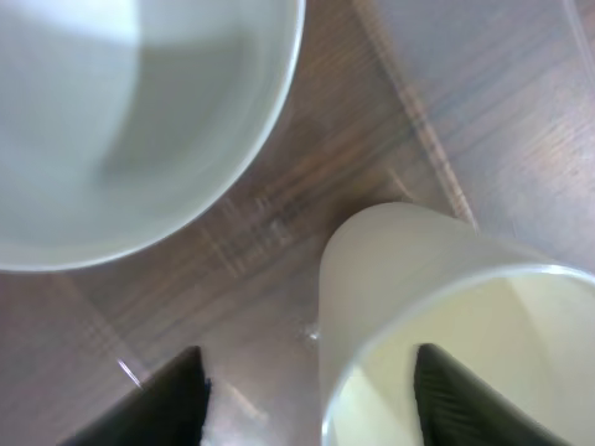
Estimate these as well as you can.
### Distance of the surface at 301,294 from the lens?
17.5 centimetres

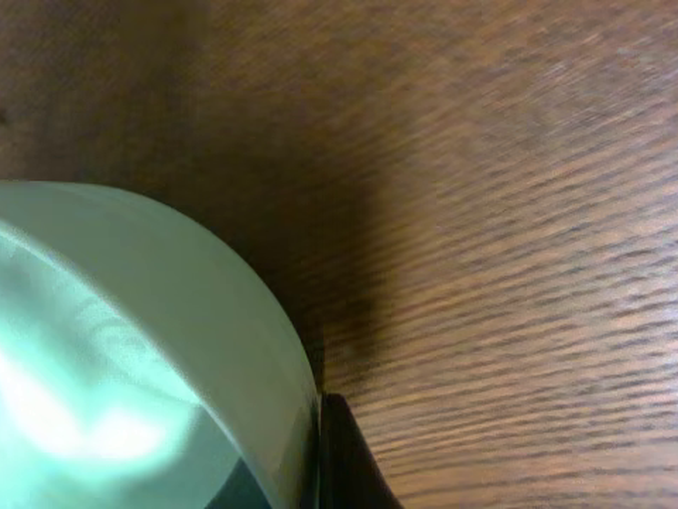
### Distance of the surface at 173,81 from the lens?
9.1 centimetres

